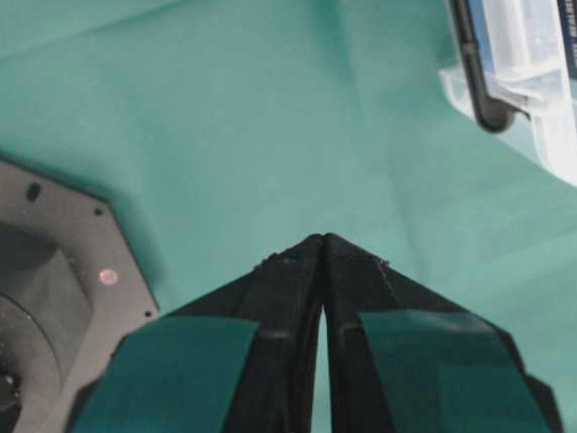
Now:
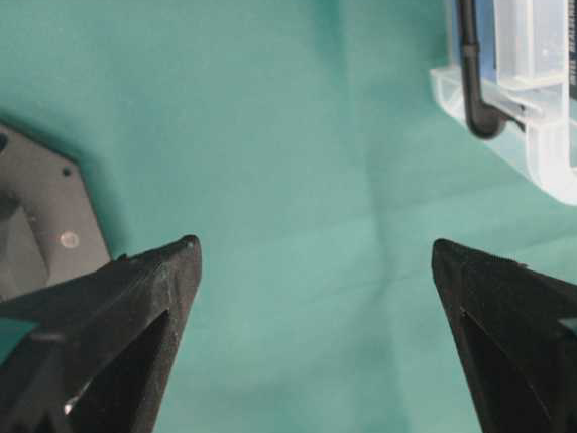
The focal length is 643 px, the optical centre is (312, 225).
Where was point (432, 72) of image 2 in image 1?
[440, 72]
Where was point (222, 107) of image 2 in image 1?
[239, 132]
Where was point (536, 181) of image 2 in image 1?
[548, 168]
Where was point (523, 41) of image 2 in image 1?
[515, 33]
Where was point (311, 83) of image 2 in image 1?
[322, 98]
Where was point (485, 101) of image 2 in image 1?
[491, 96]
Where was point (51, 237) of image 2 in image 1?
[91, 276]
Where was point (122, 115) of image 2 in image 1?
[145, 151]
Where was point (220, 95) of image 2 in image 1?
[235, 121]
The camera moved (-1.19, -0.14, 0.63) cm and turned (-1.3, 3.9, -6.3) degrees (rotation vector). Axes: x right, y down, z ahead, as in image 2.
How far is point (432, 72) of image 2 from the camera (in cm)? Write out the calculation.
Same point in image 1: (440, 72)
Lens distortion: small
Corrected for the turn = (440, 72) rotated by (1.3, -3.9, 6.3) degrees = (412, 71)
Parallax in x = 412 - 432 = -20 px
Pixels from centre = 412 - 312 = 100 px
Depth = (focal length × move right - pixels from centre × move ahead) / parallax = (643 × (-1.19) - 100 × 0.63) / (-20) = (-765.17 - 63) / (-20) = -828.17 / (-20) = 41.4 cm
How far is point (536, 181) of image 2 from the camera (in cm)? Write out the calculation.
Same point in image 1: (548, 168)
Lens distortion: small
Corrected for the turn = (548, 168) rotated by (1.3, -3.9, 6.3) degrees = (505, 178)
Parallax in x = 505 - 536 = -31 px
Pixels from centre = 505 - 312 = 193 px
Depth = (focal length × move right - pixels from centre × move ahead) / parallax = (643 × (-1.19) - 193 × 0.63) / (-31) = (-765.17 - 121.59) / (-31) = -886.76 / (-31) = 28.6 cm
